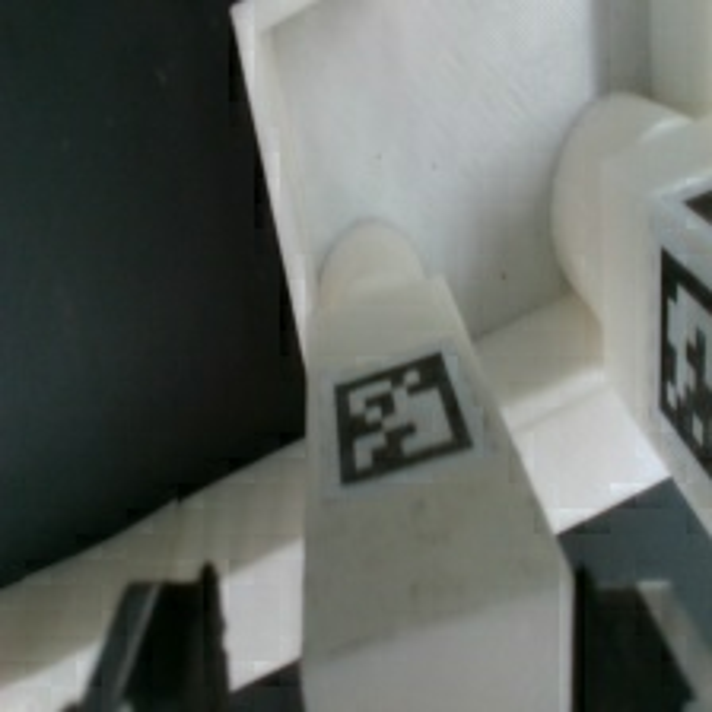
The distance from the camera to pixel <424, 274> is 14.4 centimeters.
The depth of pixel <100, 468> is 15.1 centimeters.
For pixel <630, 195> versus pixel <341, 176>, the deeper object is pixel <341, 176>.
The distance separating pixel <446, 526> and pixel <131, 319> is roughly 10.6 centimeters.
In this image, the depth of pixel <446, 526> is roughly 6.9 centimeters.
